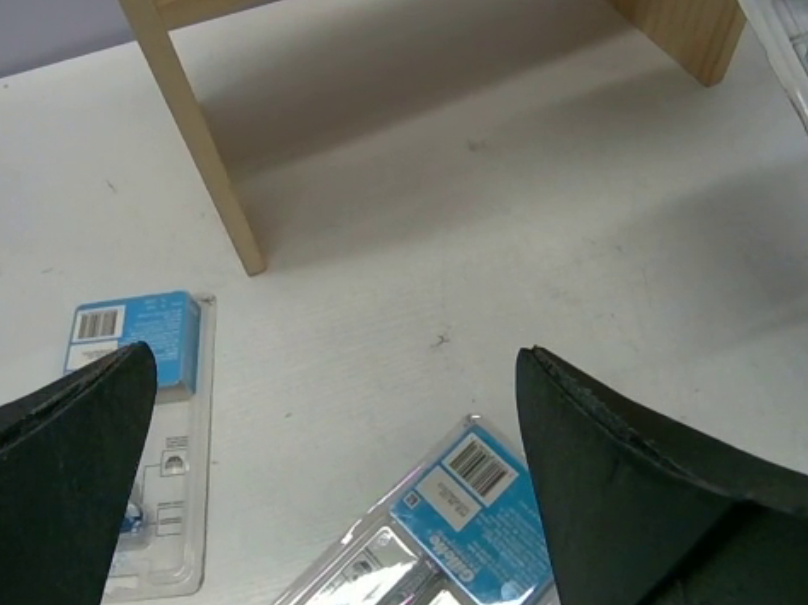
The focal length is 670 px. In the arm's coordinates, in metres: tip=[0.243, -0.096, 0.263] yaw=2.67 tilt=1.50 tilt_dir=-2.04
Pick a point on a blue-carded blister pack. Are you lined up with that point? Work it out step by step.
Blue-carded blister pack: at (437, 588)
Spot straight below the gripper: (409, 585)
Error right in the picture ≈ 0.014 m
Error up in the picture ≈ -0.002 m
Picture right, in the arm's axes = (cos(yaw), sin(yaw)) = (cos(2.67), sin(2.67)) = (-0.891, 0.454)
Picture up, in the arm's axes = (-sin(yaw), cos(yaw)) = (-0.454, -0.891)
Move = error right · picture right + error up · picture up = 0.014 · (-0.891, 0.454) + (-0.002) · (-0.454, -0.891) = (-0.012, 0.008) m
Goal = tip + move = (0.243, -0.096) + (-0.012, 0.008) = (0.231, -0.088) m
Distance to move = √((-0.012)² + 0.008²) = 0.014 m
Lined up (within 0.02 m)? 0.014 < 0.02, so yes
